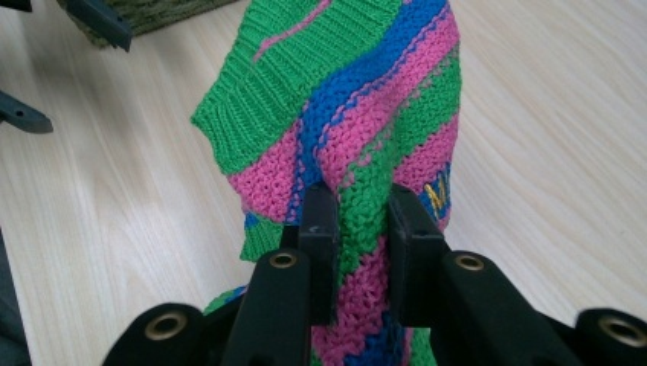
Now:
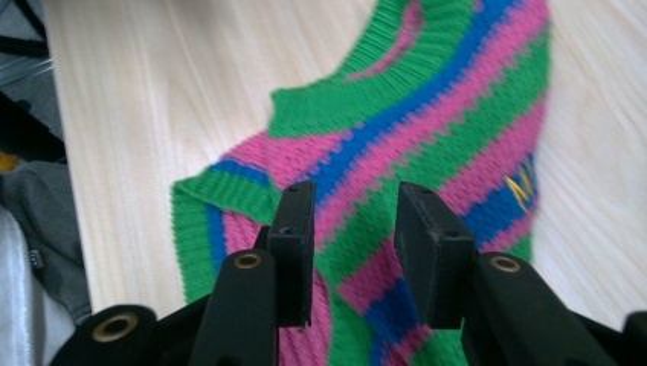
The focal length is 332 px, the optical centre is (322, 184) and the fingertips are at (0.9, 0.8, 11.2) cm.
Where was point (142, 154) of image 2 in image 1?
[73, 237]
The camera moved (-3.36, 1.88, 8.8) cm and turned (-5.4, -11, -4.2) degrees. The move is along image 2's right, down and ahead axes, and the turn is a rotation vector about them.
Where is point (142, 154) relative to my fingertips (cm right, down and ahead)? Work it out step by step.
Same point in image 1: (73, 237)
Lens distortion: small
With the camera's turn undone = (73, 237) rotated by (5.4, 11, 4.2) degrees = (161, 187)
Shift in y = 187 − 154 = 33 px
Pixels from centre = 187 − 184 = 3 px
Depth = (focal length × move down − pixels from centre × move ahead) / shift = (332 × 1.88 − 3 × 8.8) / 33 = (624.16 − 26.4) / 33 = 597.76 / 33 = 18.1 cm
Right of the camera = (x − centre x) × depth / focal length = (142 − 322) × 18.1 / 332 = -9.8 cm
Down from the camera = (y − centre y) × depth / focal length = (154 − 184) × 18.1 / 332 = -1.6 cm
From the fingertips = (right, down, depth) − fingertips = (-9.8, -1.6, 18.1) − (0.9, 0.8, 11.2) = (-10.7, -2.4, 6.9) cm
Would closing now pinch that exact spot? no
